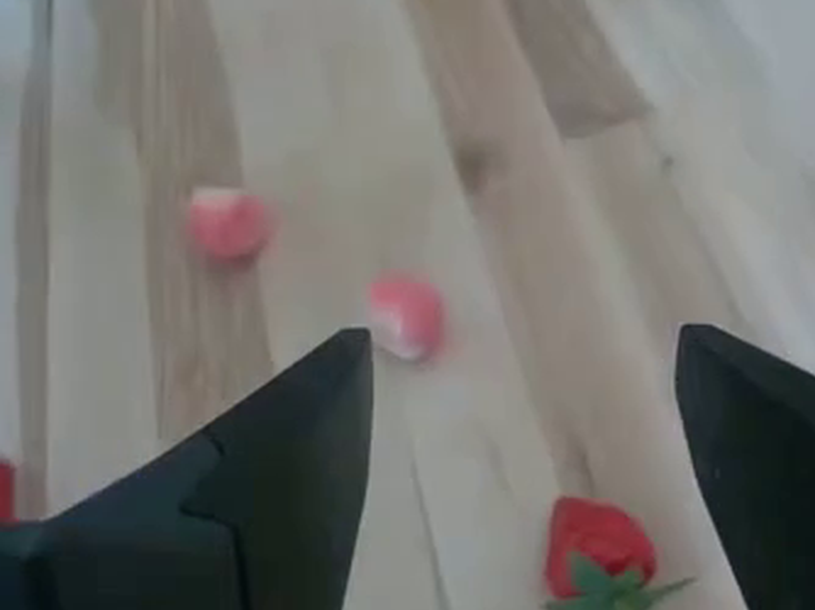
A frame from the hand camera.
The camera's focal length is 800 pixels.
To group a napkin with the strawberry at pixel x=599, y=555, which side of the photo, left or right, should it be placed on? Answer: right
Would the strawberry at pixel x=599, y=555 survive a crop that discards the left half of the image? Answer: yes
